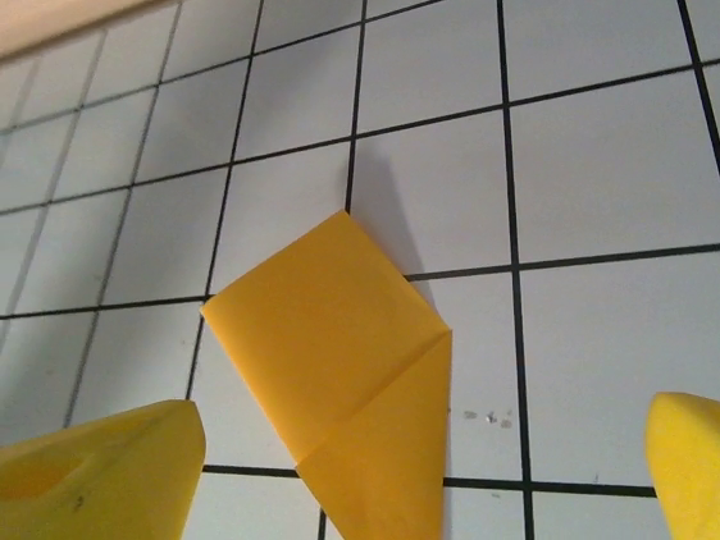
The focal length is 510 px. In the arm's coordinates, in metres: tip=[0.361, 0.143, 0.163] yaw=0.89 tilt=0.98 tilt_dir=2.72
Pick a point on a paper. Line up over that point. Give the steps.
Paper: at (340, 351)
Going straight down, the gripper lands at: (547, 461)
Gap right in the image ≈ -0.093 m
Gap up in the image ≈ 0.055 m
Image right, in the arm's axes = (cos(yaw), sin(yaw)) = (cos(0.89), sin(0.89)) = (0.629, 0.777)
Image up, in the arm's axes = (-sin(yaw), cos(yaw)) = (-0.777, 0.629)
Move = gap right · image right + gap up · image up = -0.093 · (0.629, 0.777) + 0.055 · (-0.777, 0.629) = (-0.101, -0.038) m
Goal = tip + move = (0.361, 0.143) + (-0.101, -0.038) = (0.260, 0.105) m
Distance to move = √((-0.101)² + (-0.038)²) = 0.108 m
Lined up to begin with (within 0.02 m)? 0.108 ≥ 0.02, so no
